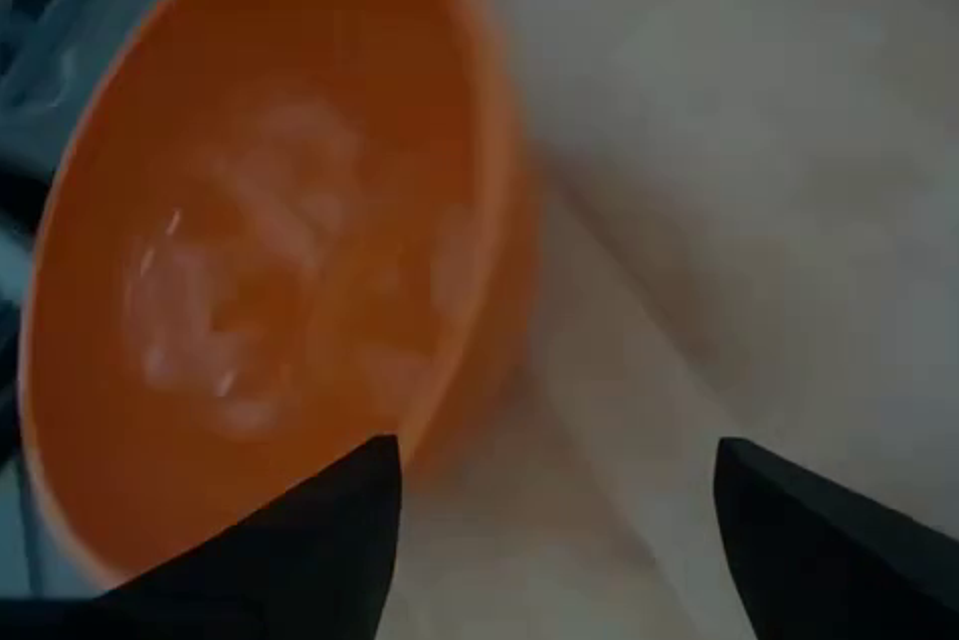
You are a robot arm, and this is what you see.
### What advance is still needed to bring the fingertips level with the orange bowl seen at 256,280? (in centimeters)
13.7 centimeters

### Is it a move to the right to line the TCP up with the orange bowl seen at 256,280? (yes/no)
no

